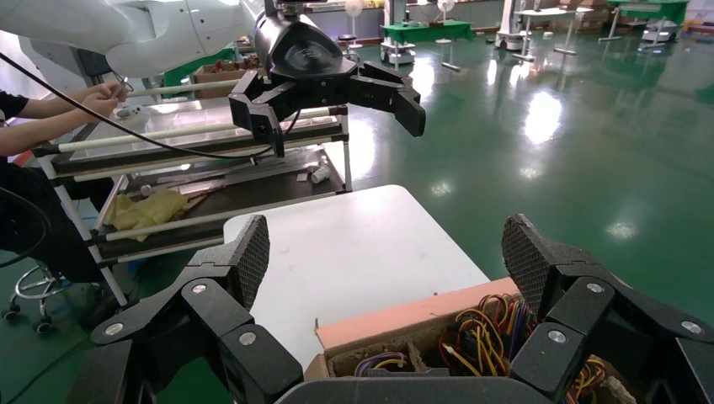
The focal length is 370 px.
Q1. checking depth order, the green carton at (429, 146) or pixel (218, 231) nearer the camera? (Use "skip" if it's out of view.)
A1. skip

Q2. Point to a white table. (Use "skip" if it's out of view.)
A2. (353, 253)

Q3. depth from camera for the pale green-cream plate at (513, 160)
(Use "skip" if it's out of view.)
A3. skip

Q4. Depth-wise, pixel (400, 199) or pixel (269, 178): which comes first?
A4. Looks like pixel (400, 199).

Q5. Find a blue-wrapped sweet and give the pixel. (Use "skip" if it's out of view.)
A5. skip

